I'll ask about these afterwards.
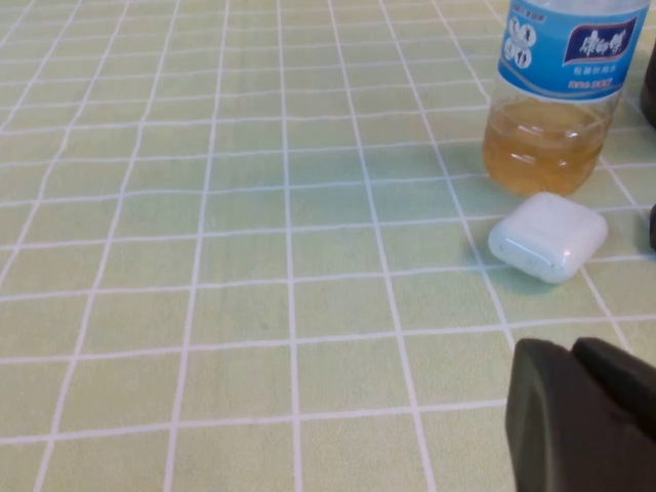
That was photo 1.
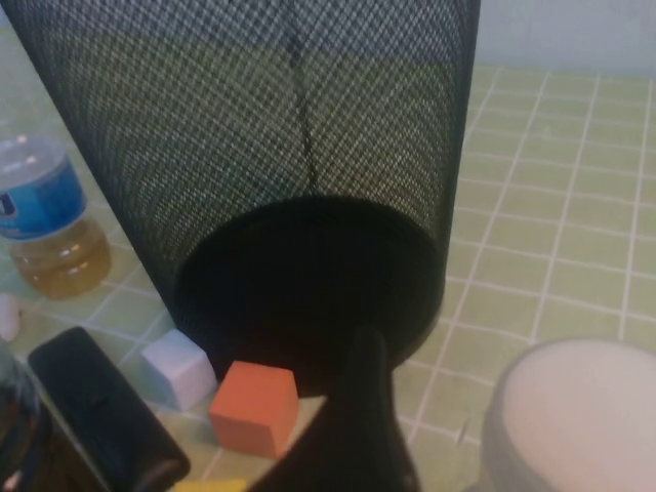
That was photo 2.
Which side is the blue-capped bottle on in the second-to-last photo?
right

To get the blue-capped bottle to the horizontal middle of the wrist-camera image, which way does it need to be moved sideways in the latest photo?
right

